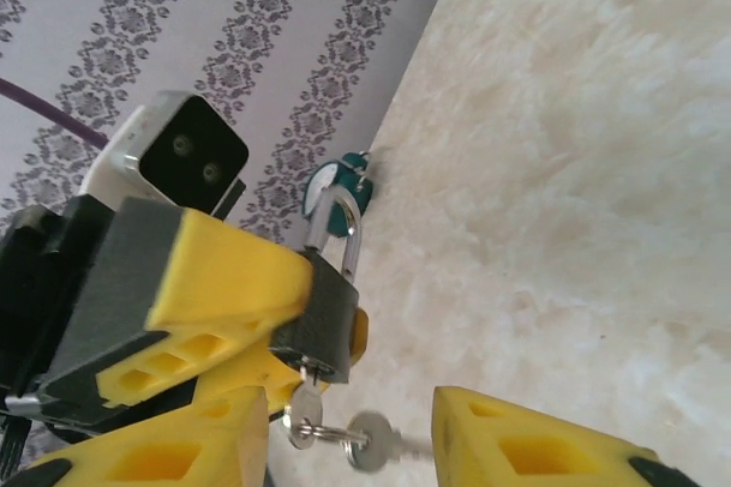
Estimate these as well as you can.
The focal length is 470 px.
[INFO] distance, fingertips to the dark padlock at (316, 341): 3 cm.
